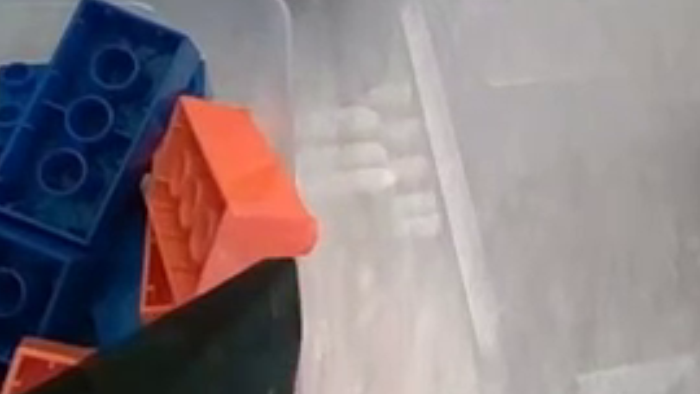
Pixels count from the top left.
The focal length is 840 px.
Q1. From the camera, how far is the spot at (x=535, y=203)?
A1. 12.3 inches.

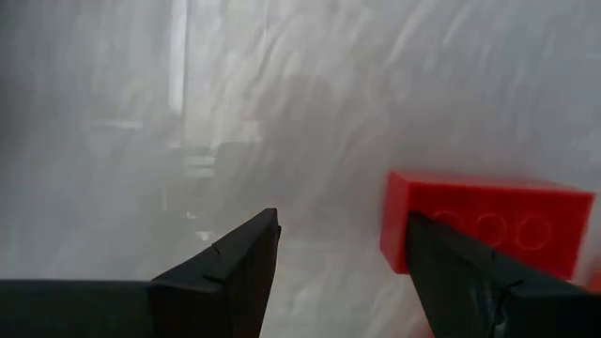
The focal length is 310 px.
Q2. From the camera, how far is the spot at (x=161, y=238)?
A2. 5.0 inches.

